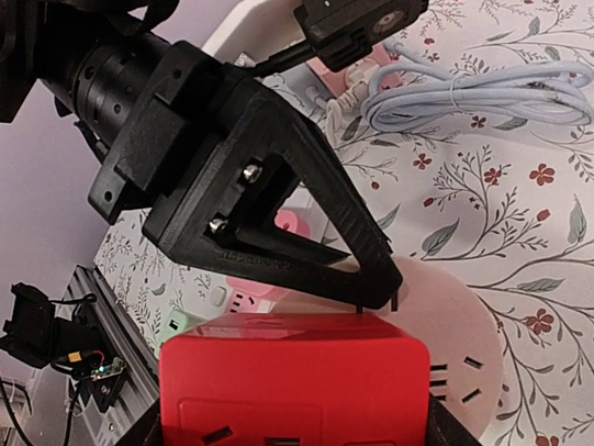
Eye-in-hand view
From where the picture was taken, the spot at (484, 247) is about 21.8 cm away.
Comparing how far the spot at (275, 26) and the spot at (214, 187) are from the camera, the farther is the spot at (275, 26).
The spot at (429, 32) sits 32.5 cm from the camera.
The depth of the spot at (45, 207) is 53.3 cm.
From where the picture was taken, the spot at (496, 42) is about 27.1 cm away.
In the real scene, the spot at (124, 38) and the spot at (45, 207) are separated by 52.8 cm, point to point.
